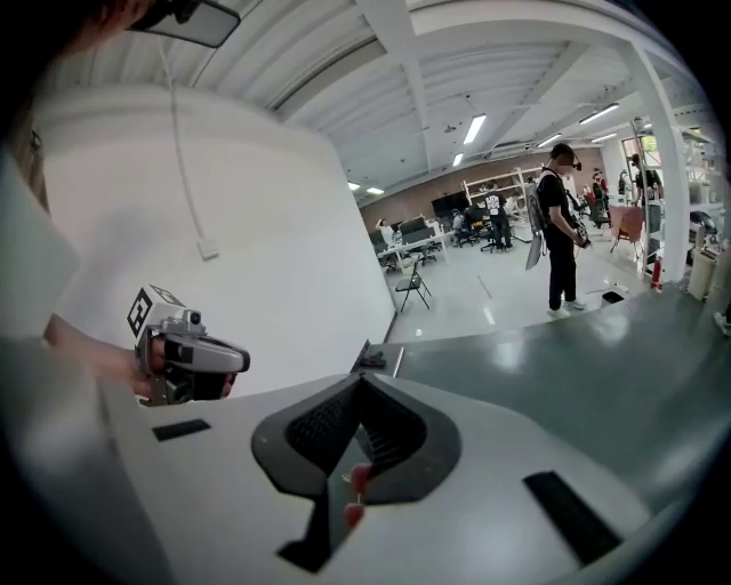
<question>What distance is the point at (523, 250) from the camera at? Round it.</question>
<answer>3.1 meters</answer>
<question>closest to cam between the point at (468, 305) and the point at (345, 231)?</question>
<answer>the point at (345, 231)</answer>
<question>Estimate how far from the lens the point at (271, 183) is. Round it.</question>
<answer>1.0 meters</answer>
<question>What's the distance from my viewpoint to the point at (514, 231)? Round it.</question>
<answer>3.7 meters</answer>
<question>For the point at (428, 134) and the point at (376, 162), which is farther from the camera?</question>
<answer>the point at (376, 162)</answer>
